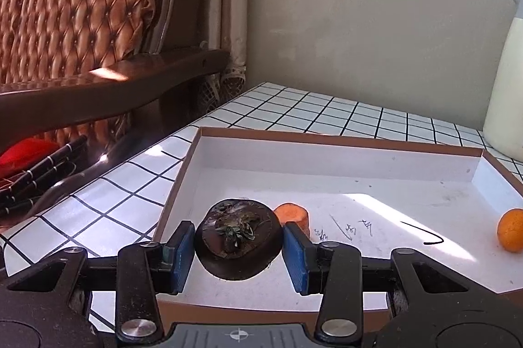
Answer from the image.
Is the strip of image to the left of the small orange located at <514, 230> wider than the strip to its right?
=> Yes
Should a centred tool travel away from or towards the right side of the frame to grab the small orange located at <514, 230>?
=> Towards
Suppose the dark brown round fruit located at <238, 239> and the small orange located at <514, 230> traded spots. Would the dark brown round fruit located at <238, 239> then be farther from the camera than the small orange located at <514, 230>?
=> Yes
